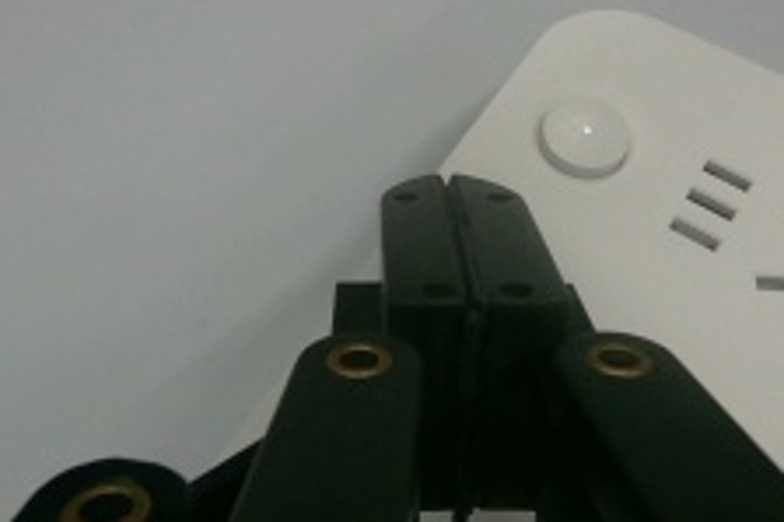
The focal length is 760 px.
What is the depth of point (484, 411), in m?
0.083
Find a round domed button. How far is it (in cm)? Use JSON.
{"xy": [586, 134], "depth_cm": 12.2}
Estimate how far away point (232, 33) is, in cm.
17.5
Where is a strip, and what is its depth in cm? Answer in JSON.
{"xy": [736, 264], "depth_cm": 11.4}
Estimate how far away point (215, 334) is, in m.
0.142
